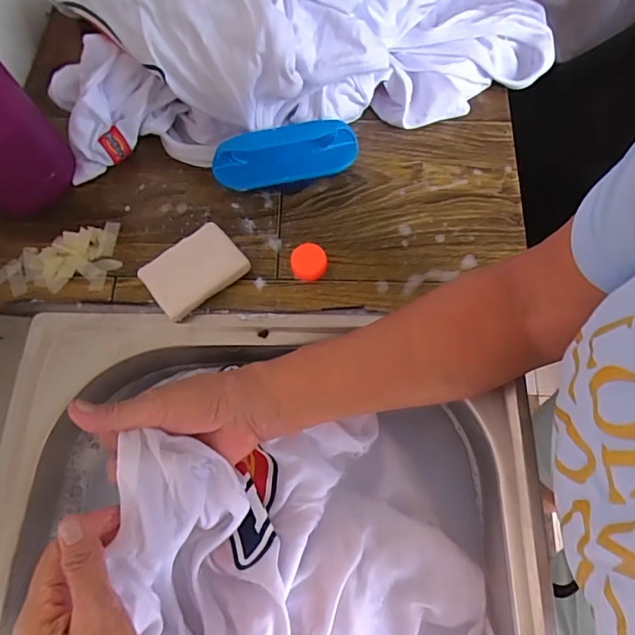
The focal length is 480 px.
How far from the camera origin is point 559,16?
2.937 feet

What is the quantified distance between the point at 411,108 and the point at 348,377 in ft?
0.884

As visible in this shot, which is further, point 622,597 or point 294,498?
point 294,498

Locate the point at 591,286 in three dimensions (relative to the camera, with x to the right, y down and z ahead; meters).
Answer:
(0.155, -0.017, 0.265)

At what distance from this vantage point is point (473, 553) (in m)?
0.369

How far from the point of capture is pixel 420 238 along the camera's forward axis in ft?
1.392

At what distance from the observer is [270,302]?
407mm

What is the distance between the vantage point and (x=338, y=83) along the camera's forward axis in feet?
1.356

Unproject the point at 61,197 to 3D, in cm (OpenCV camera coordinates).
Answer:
(-23.1, -10.9, 44.0)

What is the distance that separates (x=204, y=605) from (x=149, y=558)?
0.068 metres

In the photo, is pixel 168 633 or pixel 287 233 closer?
pixel 168 633

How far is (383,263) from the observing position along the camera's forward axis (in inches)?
16.43

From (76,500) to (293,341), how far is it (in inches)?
8.44

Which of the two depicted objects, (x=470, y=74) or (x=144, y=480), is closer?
(x=144, y=480)

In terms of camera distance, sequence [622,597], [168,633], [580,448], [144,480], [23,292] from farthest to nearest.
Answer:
1. [23,292]
2. [168,633]
3. [144,480]
4. [580,448]
5. [622,597]

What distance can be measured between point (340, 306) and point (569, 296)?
0.179 metres

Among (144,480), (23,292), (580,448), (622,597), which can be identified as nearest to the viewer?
(622,597)

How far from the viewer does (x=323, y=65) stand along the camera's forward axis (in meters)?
0.383

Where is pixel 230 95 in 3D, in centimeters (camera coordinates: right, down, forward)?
(-7.1, -18.0, 38.9)

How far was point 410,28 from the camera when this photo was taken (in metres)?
0.435

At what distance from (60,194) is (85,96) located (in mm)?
89

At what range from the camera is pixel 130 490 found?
308mm

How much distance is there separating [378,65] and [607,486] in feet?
1.160
